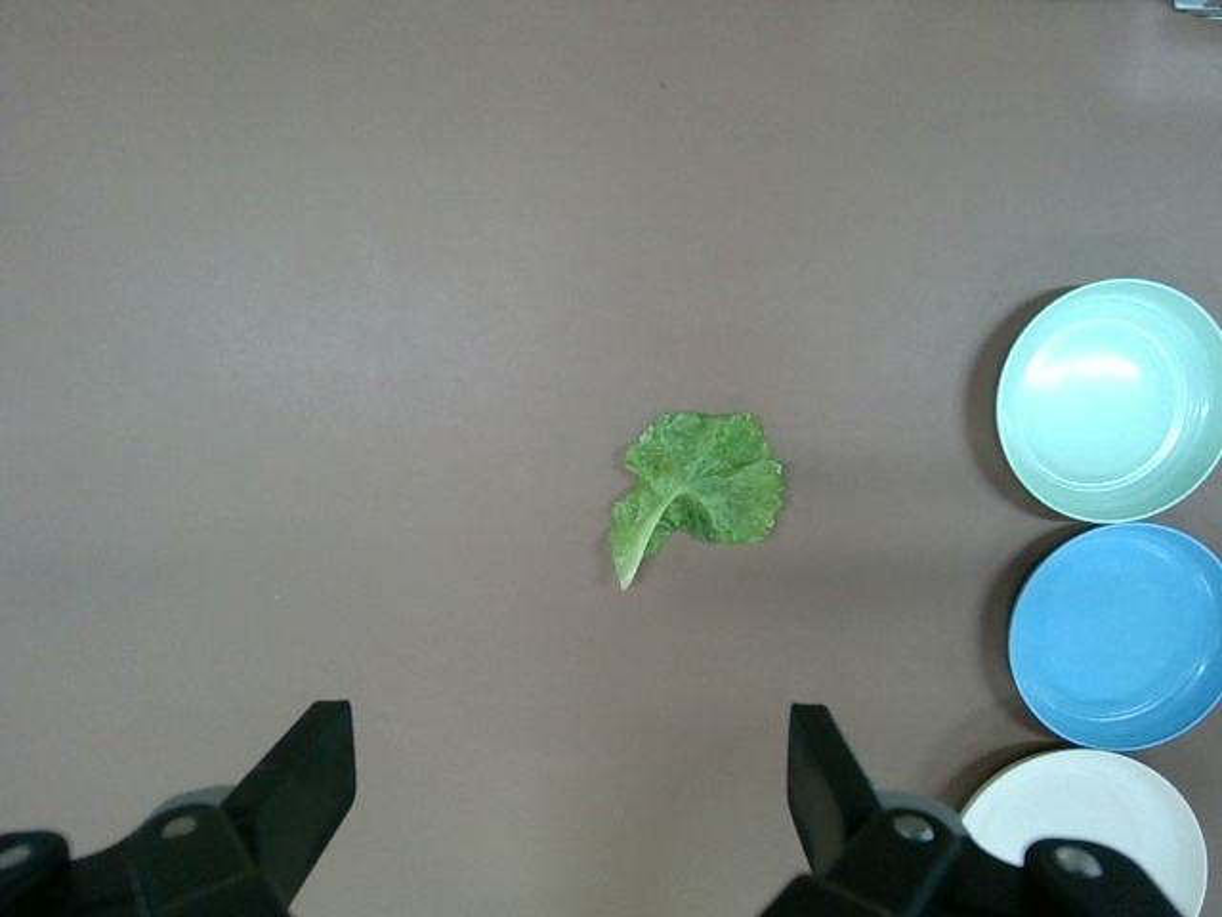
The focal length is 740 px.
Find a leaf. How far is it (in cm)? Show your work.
Location: (707, 469)
Endpoints: (611, 512), (771, 456)
Span in the image = √((771 - 611)² + (512 - 456)²) = 170 px
True span ≈ 14.2 cm
Depth = focal length · true span / span in the image = 740 · 14.2 / 170 = 61.8 cm
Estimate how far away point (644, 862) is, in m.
0.661
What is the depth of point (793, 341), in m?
0.617
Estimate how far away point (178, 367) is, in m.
0.611
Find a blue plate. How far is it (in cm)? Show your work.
Location: (1117, 616)
Endpoints: (1116, 526), (1116, 749)
Span in the image = 749 - 526 = 223 px
True span ≈ 19.6 cm
Depth = focal length · true span / span in the image = 740 · 19.6 / 223 = 65.0 cm
